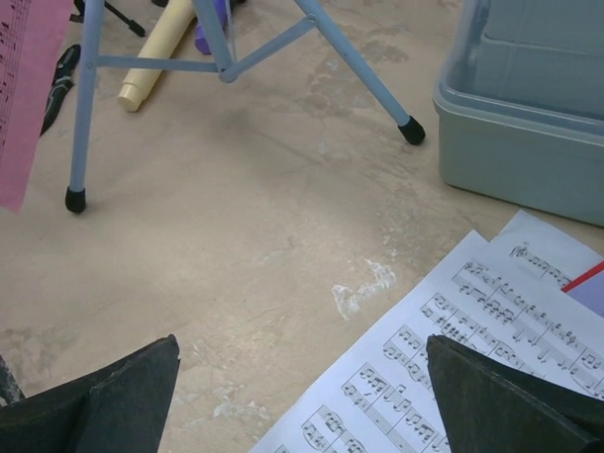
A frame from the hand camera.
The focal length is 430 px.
| the page seen at column 360, row 425 side-to-side offset | 41 mm to the right |
| fingertip plane to the page seen at column 360, row 425 | 56 mm |
